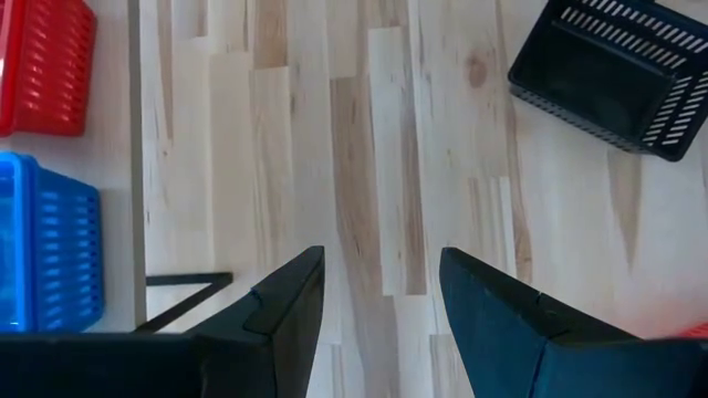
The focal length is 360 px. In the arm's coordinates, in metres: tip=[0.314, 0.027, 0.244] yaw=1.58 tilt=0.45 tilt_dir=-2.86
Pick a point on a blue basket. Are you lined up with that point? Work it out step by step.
Blue basket: pixel (50, 211)
Spot straight below the gripper: (400, 241)
Error right in the image ≈ -0.190 m
Error up in the image ≈ 0.021 m
Image right, in the arm's axes = (cos(yaw), sin(yaw)) = (cos(1.58), sin(1.58)) = (-0.009, 1.000)
Image up, in the arm's axes = (-sin(yaw), cos(yaw)) = (-1.000, -0.009)
Move = error right × image right + error up × image up = -0.190 × (-0.009, 1.000) + 0.021 × (-1.000, -0.009) = (-0.019, -0.190) m
New position = tip + move = (0.314, 0.027) + (-0.019, -0.190) = (0.295, -0.163) m
Length of the move = √((-0.019)² + (-0.190)²) = 0.191 m
Lined up (within 0.02 m)? 0.191 ≥ 0.02, so no
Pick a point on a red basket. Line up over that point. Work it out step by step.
Red basket: pixel (48, 29)
Spot straight below the gripper: (400, 241)
Error right in the image ≈ -0.202 m
Error up in the image ≈ 0.129 m
Image right, in the arm's axes = (cos(yaw), sin(yaw)) = (cos(1.58), sin(1.58)) = (-0.009, 1.000)
Image up, in the arm's axes = (-sin(yaw), cos(yaw)) = (-1.000, -0.009)
Move = error right × image right + error up × image up = -0.202 × (-0.009, 1.000) + 0.129 × (-1.000, -0.009) = (-0.127, -0.203) m
New position = tip + move = (0.314, 0.027) + (-0.127, -0.203) = (0.187, -0.176) m
Length of the move = √((-0.127)² + (-0.203)²) = 0.239 m
Lined up before the move (within 0.02 m)? 0.239 ≥ 0.02, so no
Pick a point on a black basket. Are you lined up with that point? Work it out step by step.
Black basket: pixel (611, 66)
Spot straight below the gripper: (400, 241)
Error right in the image ≈ 0.211 m
Error up in the image ≈ 0.172 m
Image right, in the arm's axes = (cos(yaw), sin(yaw)) = (cos(1.58), sin(1.58)) = (-0.009, 1.000)
Image up, in the arm's axes = (-sin(yaw), cos(yaw)) = (-1.000, -0.009)
Move = error right × image right + error up × image up = 0.211 × (-0.009, 1.000) + 0.172 × (-1.000, -0.009) = (-0.174, 0.209) m
New position = tip + move = (0.314, 0.027) + (-0.174, 0.209) = (0.140, 0.236) m
Length of the move = √((-0.174)² + 0.209²) = 0.272 m
Lined up (within 0.02 m)? 0.272 ≥ 0.02, so no
